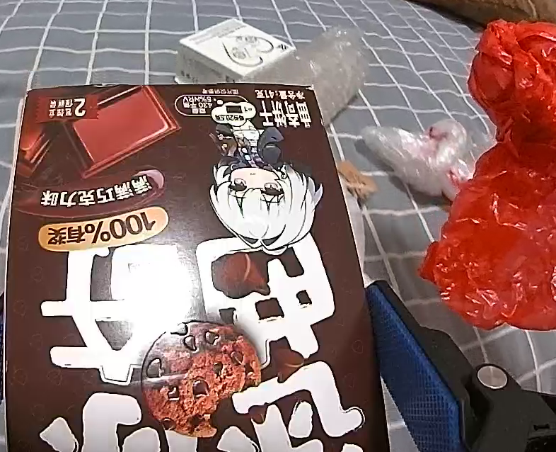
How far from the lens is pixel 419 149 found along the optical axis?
12.44 inches

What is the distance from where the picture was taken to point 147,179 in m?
0.10

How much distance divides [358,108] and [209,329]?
32.2 cm

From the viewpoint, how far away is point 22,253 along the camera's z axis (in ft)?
0.29

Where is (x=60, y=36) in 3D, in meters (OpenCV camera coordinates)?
(-0.200, -0.177, 0.344)

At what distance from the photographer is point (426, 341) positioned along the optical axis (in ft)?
0.30

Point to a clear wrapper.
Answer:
[419, 150]

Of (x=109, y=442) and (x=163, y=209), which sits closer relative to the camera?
(x=109, y=442)

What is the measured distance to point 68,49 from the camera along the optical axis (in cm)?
33.4

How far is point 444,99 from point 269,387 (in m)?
0.42

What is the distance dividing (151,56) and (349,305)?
0.33 m

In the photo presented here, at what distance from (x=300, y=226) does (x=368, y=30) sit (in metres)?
0.46

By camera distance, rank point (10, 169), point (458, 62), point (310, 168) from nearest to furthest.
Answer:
1. point (310, 168)
2. point (10, 169)
3. point (458, 62)

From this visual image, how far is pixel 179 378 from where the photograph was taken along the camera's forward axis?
8.9cm

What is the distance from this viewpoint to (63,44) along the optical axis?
1.099 ft

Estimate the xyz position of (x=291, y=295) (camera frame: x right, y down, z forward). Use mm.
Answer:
(3, 17, 105)

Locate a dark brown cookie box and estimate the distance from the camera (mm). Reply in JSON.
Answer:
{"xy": [199, 312], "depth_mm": 96}

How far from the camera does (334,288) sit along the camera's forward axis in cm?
10.9

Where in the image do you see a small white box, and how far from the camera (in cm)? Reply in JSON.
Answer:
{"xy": [234, 54], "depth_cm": 31.6}

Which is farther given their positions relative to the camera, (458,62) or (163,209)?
(458,62)
